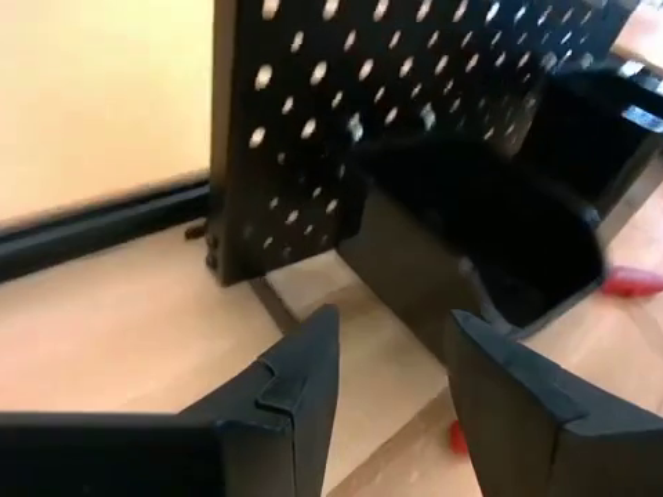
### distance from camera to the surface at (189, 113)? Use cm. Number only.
42.9

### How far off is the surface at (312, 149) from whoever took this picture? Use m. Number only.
0.264

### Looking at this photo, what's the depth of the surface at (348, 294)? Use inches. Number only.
12.0

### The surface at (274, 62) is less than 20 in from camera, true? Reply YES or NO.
YES

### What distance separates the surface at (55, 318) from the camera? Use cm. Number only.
24.5

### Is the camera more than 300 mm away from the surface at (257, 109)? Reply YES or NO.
NO

